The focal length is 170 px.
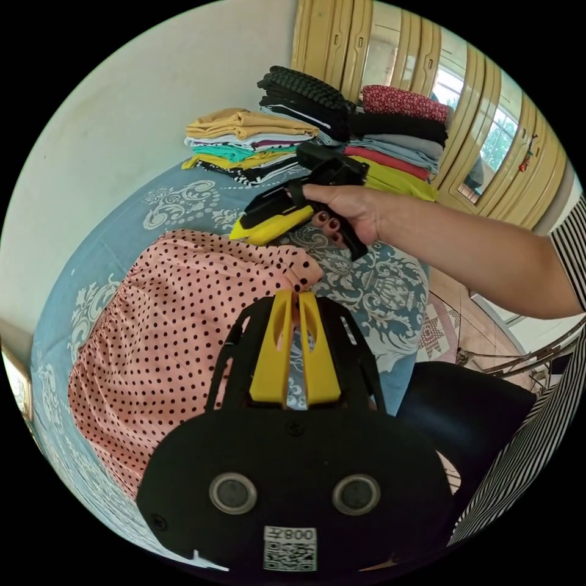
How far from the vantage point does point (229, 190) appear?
54.2 cm

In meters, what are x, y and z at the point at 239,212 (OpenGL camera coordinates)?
(-0.178, 0.277, -0.493)

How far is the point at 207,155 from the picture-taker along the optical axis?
0.528 meters

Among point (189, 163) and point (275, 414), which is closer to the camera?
point (275, 414)

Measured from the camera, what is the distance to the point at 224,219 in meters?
0.474

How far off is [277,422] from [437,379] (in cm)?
43.2

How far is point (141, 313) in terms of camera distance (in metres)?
0.299

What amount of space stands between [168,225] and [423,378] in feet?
2.768

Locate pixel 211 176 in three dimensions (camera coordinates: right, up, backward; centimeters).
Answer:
(-36.4, 53.3, -58.0)

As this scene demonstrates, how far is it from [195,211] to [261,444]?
2.112ft

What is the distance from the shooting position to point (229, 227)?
46.1cm

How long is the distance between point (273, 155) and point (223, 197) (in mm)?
275

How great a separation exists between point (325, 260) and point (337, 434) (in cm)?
39.7

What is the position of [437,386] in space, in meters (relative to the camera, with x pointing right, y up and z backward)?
(0.321, -0.198, -0.274)

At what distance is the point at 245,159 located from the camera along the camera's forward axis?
495 mm

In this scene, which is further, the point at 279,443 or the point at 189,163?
the point at 189,163

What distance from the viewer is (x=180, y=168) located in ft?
1.985

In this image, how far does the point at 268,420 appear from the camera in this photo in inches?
1.95

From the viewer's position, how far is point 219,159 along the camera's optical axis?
0.522m

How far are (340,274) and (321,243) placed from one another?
11.6 centimetres

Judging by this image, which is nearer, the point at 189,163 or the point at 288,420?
the point at 288,420
